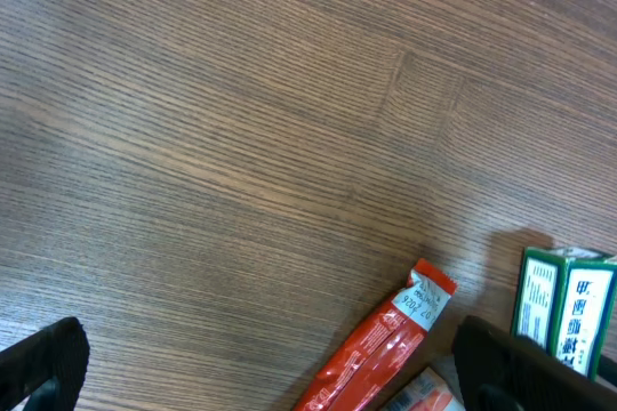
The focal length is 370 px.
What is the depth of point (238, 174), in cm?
18.7
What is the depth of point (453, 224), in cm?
20.9
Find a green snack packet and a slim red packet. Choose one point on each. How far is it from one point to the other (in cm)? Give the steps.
Green snack packet: at (570, 274), depth ≈ 18.5 cm
Slim red packet: at (365, 364), depth ≈ 19.8 cm
Difference across the image ≈ 11.2 cm
Depth difference = 19.8 - 18.5 = 1.3 cm
Total distance = √(difference across the image² + depth difference²) = √(11.2² + 1.3²) = 11.3 cm
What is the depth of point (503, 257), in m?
0.217
